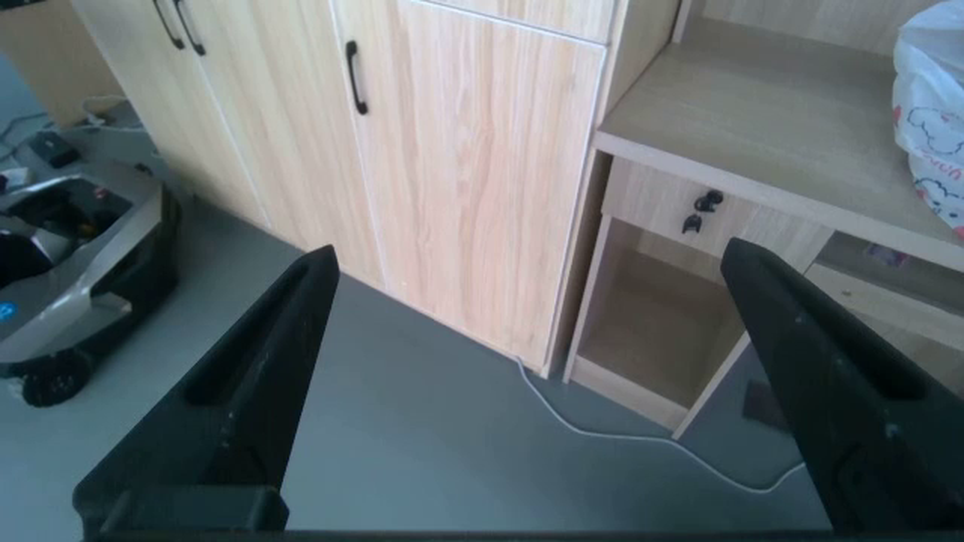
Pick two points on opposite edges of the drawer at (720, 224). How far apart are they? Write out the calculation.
Physical span ≈ 28.1 cm
Opposite edges: (607, 185), (813, 256)
Apparent span = √((813 - 607)² + (256 - 185)²) = 218 px
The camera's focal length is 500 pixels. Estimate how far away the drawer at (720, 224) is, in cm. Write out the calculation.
Distance from the camera = focal length × physical span / apparent span = 500 × 28.1 / 218 = 64.4 cm
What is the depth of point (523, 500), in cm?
97.2
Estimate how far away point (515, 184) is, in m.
0.778
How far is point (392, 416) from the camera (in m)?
1.078
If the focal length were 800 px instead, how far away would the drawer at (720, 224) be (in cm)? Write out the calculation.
Distance from the camera = focal length × physical span / apparent span = 800 × 28.1 / 218 = 103.1 cm
